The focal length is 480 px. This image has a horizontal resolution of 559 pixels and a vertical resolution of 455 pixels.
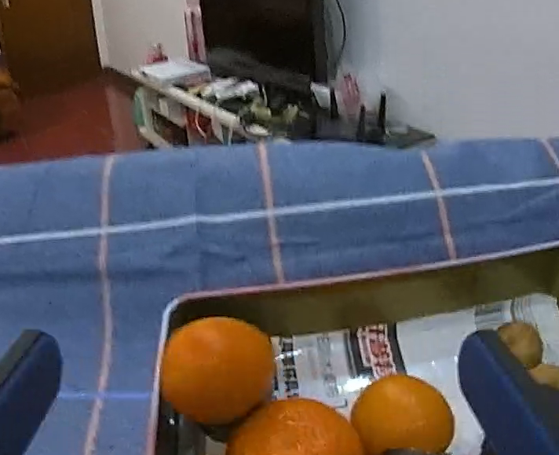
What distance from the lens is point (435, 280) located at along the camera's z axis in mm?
209

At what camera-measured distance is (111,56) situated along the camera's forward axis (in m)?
3.846

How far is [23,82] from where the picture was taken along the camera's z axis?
11.842 feet

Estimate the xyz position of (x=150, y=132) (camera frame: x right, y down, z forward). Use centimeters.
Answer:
(-65.7, -48.0, 235.5)

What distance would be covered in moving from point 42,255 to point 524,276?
9.94 inches

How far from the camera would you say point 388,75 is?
55.49 inches

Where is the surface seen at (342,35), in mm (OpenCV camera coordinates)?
(215, -633, 1501)

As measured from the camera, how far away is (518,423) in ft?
0.259

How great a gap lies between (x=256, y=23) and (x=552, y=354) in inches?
64.96

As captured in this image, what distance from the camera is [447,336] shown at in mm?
217

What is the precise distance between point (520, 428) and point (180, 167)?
0.222 meters

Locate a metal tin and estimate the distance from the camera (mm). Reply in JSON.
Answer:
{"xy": [349, 288], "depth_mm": 203}

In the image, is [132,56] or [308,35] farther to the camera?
[132,56]

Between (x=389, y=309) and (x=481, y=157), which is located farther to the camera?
(x=481, y=157)

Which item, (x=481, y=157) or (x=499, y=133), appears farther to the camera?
(x=499, y=133)

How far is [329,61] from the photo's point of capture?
155.3 centimetres

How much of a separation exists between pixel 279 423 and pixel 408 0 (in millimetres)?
1346

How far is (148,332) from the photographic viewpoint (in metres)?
0.229
